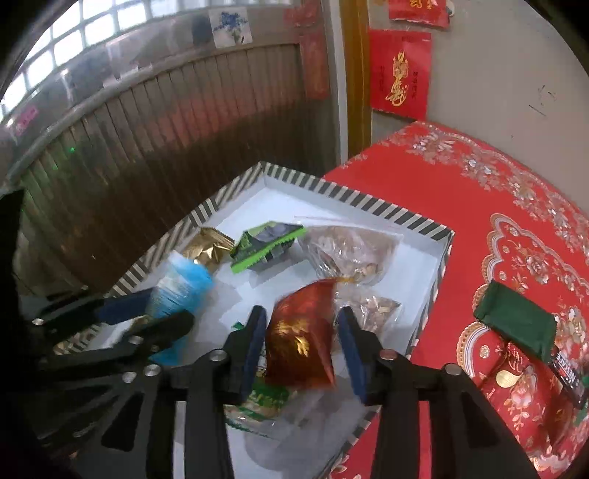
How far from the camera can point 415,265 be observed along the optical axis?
182 mm

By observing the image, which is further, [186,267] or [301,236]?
[301,236]

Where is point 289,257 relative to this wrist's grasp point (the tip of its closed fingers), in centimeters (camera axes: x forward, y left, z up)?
(7.6, 1.1, 3.3)

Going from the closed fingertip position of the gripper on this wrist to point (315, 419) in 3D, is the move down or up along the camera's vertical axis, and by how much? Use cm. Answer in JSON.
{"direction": "down", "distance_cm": 7.0}

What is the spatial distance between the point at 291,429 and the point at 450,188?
1.079ft

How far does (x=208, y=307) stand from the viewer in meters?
0.181

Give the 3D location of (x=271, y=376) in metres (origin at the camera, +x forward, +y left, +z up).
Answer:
(0.108, 0.015, -0.065)

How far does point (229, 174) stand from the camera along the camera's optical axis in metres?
0.420

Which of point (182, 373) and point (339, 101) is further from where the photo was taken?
point (339, 101)

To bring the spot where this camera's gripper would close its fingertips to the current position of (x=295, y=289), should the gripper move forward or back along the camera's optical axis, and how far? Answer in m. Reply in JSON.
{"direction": "forward", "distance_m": 0.055}

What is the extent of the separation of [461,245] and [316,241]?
0.161 meters

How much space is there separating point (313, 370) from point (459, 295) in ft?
0.489

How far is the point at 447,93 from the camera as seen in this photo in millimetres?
365

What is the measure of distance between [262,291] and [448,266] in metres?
0.174

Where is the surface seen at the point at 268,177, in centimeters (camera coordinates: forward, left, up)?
(26.1, 3.9, 9.3)

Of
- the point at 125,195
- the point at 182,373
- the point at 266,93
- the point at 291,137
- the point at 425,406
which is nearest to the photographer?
the point at 182,373

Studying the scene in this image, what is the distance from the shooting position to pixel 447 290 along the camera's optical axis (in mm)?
168

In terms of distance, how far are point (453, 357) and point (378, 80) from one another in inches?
25.63

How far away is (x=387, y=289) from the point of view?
0.172m

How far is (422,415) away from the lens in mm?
110

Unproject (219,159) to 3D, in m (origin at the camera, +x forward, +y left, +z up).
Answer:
(0.385, 0.154, 0.179)

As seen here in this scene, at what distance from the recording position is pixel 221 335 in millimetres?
164

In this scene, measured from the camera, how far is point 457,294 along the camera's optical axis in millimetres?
164

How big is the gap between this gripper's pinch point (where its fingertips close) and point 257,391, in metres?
0.054

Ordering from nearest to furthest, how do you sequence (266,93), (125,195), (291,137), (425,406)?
(425,406) → (125,195) → (266,93) → (291,137)

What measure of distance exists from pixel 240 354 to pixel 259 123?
44.9 centimetres

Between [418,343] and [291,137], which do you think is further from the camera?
[291,137]
